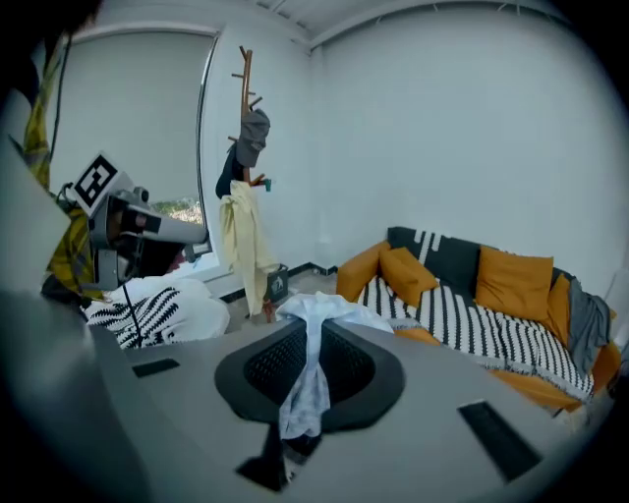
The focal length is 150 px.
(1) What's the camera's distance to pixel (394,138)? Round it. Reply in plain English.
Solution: 87 centimetres, roughly.
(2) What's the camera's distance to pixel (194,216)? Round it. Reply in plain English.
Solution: 105 centimetres, roughly.
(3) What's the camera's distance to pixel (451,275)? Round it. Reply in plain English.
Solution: 76 centimetres, roughly.
